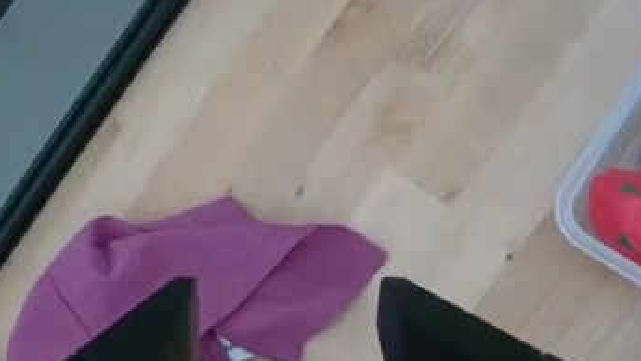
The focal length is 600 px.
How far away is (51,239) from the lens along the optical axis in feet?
1.484

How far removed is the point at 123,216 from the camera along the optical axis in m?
0.443

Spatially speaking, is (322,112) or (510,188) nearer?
(510,188)

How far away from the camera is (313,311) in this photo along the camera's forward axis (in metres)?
0.384

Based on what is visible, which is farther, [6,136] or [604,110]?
[6,136]

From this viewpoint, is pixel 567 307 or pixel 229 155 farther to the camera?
pixel 229 155

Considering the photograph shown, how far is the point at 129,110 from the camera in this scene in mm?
461

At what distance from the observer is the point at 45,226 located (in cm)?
45.6

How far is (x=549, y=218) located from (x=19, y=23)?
161.1 cm

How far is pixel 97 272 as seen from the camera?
0.391m

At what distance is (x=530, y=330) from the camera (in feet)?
1.211

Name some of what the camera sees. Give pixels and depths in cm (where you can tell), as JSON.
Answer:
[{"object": "clear tub", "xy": [614, 246]}, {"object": "cloth", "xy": [233, 302], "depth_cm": 38.3}]

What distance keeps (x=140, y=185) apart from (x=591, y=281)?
308mm

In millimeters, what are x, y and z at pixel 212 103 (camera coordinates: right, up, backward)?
(-82, 58, -447)

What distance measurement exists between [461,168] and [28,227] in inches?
13.09

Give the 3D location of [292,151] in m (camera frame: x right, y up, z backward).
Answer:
(-0.021, 0.020, -0.426)

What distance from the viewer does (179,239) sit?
39.4 centimetres

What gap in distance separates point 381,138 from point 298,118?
0.199ft
